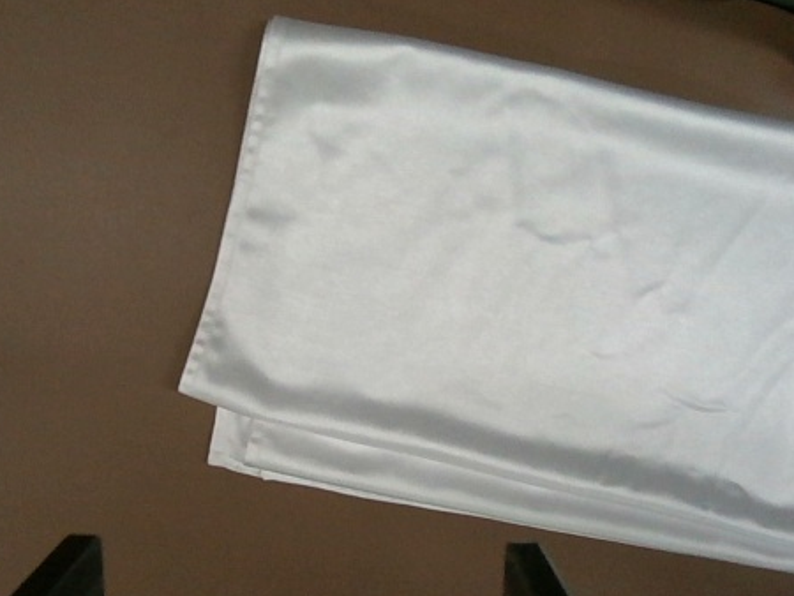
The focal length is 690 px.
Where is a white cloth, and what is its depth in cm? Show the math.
Pixel: (521, 293)
Endpoints: (537, 523), (616, 86)
Size in pixels = sqrt((616 - 537)^2 + (523 - 86)^2) = 444 px
Physical size: about 35.5 cm
Depth = focal length * physical size / size in pixels = 690 * 35.5 / 444 = 55.2 cm
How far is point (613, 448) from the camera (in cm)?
54.8
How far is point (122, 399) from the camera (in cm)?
54.7
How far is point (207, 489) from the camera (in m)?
0.55
